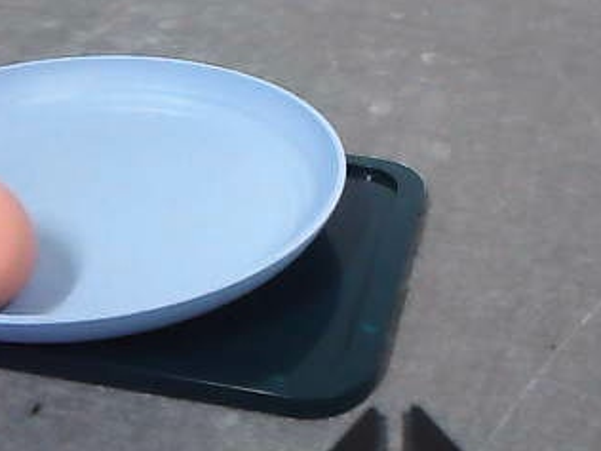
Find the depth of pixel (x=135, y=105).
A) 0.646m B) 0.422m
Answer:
B)
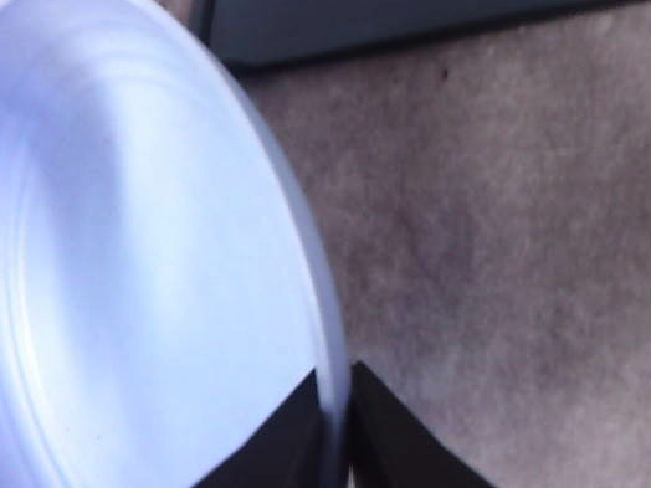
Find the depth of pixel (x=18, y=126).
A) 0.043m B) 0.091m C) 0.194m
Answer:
C)
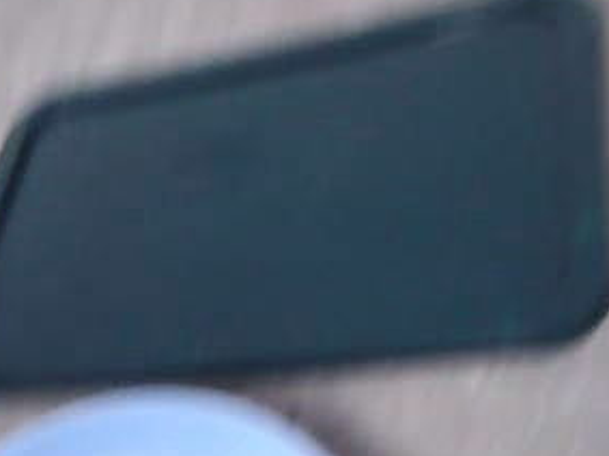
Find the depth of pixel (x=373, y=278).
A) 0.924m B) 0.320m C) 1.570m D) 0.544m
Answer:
B)
